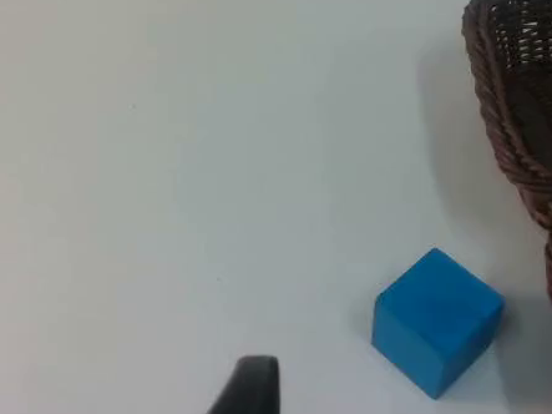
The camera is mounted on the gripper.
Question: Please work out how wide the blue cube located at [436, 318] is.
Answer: Something like 6.3 cm.

